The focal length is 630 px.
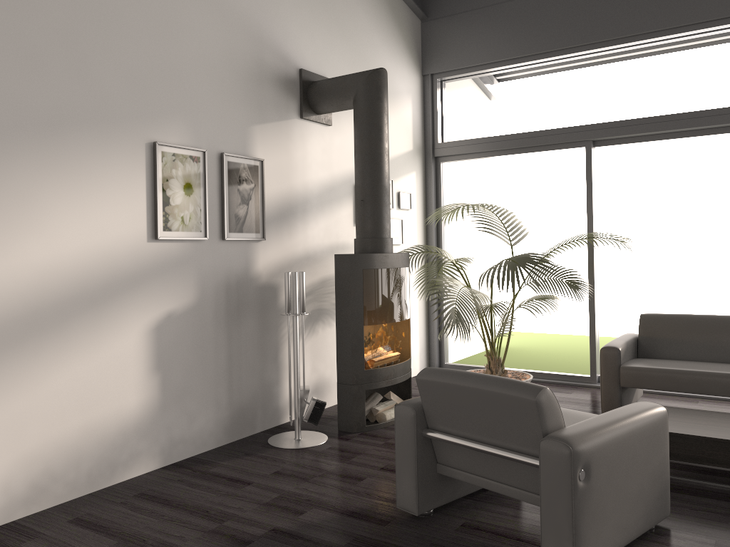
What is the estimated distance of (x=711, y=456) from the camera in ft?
10.8

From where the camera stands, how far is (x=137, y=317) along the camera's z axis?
361cm

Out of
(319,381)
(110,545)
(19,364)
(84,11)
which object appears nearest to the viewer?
(110,545)

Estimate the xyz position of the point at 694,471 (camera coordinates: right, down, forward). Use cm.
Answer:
(182, 123, 349)

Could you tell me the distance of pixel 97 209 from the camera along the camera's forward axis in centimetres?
341

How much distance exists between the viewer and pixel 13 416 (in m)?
3.02

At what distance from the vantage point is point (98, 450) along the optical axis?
3.39 meters

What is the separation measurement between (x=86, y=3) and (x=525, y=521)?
135 inches

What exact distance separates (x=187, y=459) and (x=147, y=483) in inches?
16.7

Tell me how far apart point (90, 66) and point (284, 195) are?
5.48 ft

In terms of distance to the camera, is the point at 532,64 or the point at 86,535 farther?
the point at 532,64

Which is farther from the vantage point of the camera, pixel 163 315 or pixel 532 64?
pixel 532 64

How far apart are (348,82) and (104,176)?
1.99 metres

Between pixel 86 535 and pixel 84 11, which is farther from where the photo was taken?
pixel 84 11

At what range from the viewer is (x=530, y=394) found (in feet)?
8.02

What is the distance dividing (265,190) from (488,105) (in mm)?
4424

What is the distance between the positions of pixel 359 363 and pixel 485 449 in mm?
1807

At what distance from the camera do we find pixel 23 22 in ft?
10.2

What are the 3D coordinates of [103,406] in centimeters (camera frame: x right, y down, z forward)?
(-142, 85, 342)

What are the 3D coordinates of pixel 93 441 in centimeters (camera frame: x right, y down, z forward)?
(-145, 103, 337)

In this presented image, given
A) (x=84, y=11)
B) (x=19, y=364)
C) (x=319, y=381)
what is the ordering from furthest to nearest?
(x=319, y=381) > (x=84, y=11) > (x=19, y=364)

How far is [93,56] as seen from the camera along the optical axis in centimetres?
341

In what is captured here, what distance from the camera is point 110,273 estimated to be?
3.47m
